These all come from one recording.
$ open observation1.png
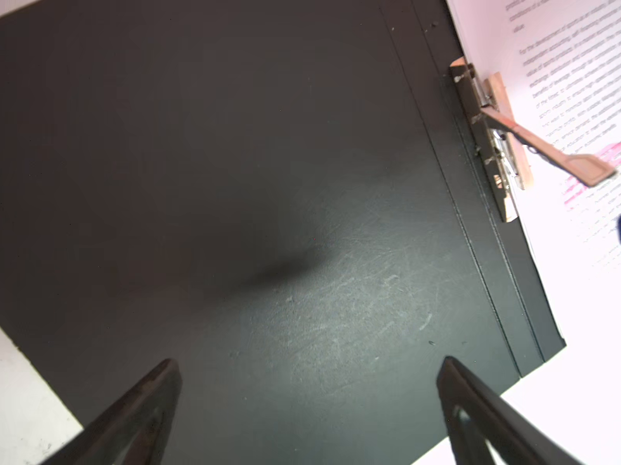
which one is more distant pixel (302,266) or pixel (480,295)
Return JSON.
{"result": "pixel (480,295)"}

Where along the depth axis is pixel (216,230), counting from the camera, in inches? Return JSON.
{"result_in": 5.3}

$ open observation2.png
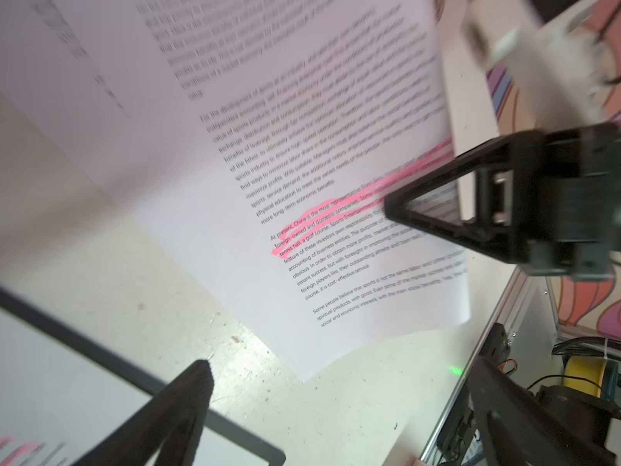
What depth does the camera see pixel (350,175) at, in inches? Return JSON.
{"result_in": 7.1}

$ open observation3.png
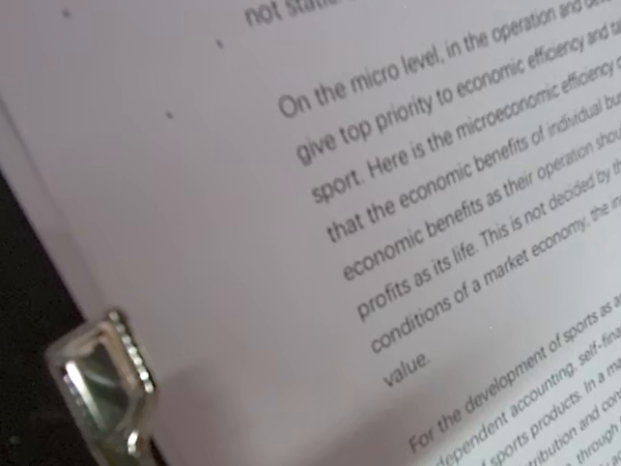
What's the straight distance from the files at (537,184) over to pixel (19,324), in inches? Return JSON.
{"result_in": 3.6}

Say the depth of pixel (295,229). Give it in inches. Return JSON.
{"result_in": 4.3}

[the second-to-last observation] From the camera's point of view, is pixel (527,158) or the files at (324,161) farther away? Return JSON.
{"result": "files at (324,161)"}

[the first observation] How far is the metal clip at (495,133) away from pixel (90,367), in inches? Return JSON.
{"result_in": 10.2}

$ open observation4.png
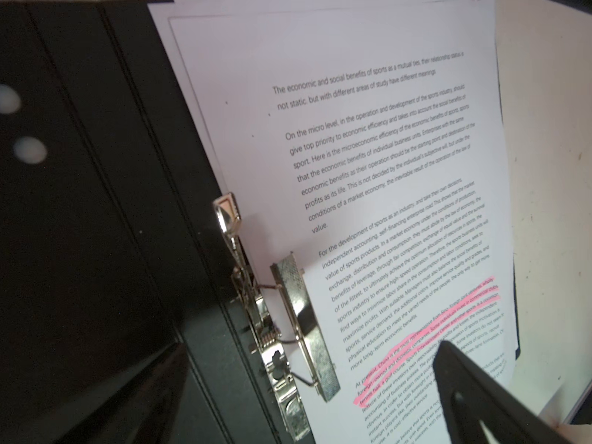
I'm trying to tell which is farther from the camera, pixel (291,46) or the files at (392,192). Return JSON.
{"result": "files at (392,192)"}

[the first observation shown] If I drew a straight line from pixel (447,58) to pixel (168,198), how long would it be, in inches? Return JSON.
{"result_in": 6.8}

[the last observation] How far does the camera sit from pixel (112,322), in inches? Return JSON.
{"result_in": 3.9}

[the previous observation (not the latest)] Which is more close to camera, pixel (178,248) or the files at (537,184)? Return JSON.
{"result": "pixel (178,248)"}

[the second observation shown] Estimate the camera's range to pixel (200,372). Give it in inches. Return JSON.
{"result_in": 3.6}

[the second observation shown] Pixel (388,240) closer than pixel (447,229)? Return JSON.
{"result": false}

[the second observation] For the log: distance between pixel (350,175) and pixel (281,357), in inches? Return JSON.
{"result_in": 5.6}

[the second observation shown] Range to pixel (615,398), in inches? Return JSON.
{"result_in": 22.0}

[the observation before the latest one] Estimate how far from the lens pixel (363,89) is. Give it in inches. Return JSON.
{"result_in": 4.4}

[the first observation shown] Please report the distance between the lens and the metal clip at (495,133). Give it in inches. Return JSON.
{"result_in": 6.4}

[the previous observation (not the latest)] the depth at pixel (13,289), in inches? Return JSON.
{"result_in": 3.8}

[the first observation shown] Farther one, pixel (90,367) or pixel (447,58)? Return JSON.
{"result": "pixel (447,58)"}

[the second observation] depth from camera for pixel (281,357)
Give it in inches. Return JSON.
{"result_in": 8.3}

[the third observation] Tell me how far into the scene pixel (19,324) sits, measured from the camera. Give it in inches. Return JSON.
{"result_in": 3.8}

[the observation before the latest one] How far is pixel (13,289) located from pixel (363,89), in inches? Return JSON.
{"result_in": 2.3}

